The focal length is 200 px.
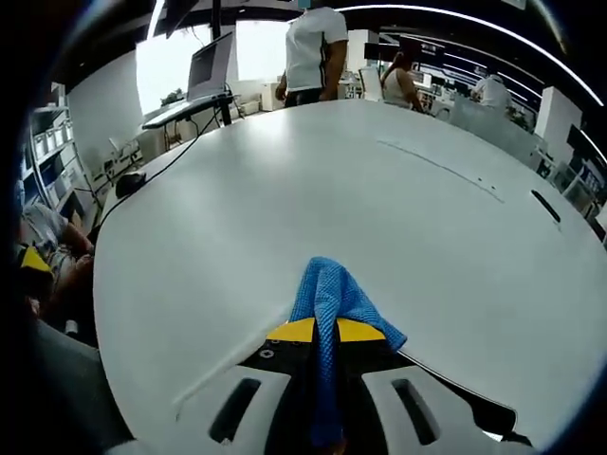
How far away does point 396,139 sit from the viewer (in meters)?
0.393

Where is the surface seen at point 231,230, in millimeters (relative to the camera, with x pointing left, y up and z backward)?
(86, -2, -197)

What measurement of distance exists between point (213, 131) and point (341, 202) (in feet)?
1.741

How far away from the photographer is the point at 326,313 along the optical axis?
4.01 inches

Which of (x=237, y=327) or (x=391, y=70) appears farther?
(x=391, y=70)

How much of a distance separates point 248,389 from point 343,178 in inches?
10.07

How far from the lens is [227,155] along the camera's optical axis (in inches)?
13.59

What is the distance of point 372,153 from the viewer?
12.97 inches

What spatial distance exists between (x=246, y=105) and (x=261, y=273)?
489.4cm

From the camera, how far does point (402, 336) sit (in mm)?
105

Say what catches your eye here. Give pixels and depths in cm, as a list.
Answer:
- cloth (333, 313): 10.3 cm

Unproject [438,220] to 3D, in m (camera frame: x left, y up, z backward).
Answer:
(-0.148, 0.010, -0.201)

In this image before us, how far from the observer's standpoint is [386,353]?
0.227 ft

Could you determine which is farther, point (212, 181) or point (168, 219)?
point (212, 181)

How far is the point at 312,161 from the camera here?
304 millimetres

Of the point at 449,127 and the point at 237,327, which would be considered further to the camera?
the point at 449,127

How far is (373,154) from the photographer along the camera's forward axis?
1.065 ft

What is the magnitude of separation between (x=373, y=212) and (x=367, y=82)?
213.3 cm
